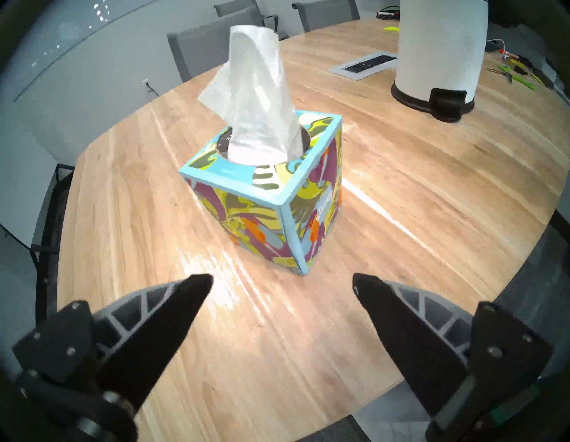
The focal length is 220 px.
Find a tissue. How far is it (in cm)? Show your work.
Pixel: (255, 92)
Opposite edges: (230, 28), (266, 164)
Apparent size = sqrt((266 - 230)**2 + (164 - 28)**2) = 141 px
Actual size ~ 9.3 cm
Distance = focal length * actual size / apparent size = 220 * 9.3 / 141 = 14.5 cm
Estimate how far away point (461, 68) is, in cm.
29.3
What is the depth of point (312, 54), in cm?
68.0
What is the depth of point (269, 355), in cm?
20.3
